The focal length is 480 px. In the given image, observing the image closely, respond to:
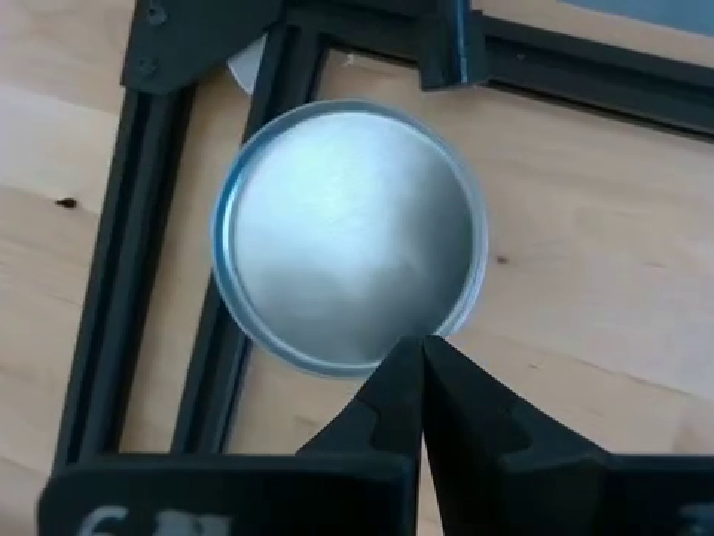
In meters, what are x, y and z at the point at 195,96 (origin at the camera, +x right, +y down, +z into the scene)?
(-0.073, -0.078, 0.221)

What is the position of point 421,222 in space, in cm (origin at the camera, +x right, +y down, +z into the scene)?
(1.6, -1.1, 12.1)

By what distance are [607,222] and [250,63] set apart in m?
0.160

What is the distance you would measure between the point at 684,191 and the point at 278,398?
19.7cm

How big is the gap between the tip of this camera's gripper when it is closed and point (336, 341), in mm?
23

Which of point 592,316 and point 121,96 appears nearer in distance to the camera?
point 592,316

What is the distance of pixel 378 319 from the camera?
4.85 inches

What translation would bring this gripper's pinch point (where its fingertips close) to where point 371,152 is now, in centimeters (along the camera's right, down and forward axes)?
(-1.0, -4.9, 1.0)

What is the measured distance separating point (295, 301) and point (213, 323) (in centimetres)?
9.8

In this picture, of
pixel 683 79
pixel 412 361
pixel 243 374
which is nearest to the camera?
pixel 412 361

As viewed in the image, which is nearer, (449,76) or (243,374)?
(449,76)

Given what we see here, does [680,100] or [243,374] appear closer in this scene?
[680,100]

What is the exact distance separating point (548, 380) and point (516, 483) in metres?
0.170

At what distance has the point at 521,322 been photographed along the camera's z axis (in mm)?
206

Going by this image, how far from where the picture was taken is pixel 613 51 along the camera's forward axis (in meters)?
0.174

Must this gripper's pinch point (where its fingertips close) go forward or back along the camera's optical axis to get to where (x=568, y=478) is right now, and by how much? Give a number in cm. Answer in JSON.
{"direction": "back", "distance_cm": 6.9}

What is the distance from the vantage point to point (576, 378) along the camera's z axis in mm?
204

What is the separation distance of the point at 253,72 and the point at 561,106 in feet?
0.415

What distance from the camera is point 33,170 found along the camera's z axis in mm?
238

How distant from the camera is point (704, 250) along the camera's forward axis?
0.625 feet

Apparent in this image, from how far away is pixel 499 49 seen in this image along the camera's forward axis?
182mm

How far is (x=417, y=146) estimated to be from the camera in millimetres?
117

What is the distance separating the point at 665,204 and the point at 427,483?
0.158 metres

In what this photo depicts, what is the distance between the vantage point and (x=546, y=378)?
0.677 ft

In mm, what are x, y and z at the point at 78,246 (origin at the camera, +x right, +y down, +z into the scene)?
(-136, -11, 238)

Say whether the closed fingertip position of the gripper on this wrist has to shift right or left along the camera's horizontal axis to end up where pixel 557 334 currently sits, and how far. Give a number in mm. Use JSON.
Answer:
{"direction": "right", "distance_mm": 73}

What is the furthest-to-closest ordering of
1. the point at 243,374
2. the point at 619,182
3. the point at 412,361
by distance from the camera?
the point at 243,374 → the point at 619,182 → the point at 412,361
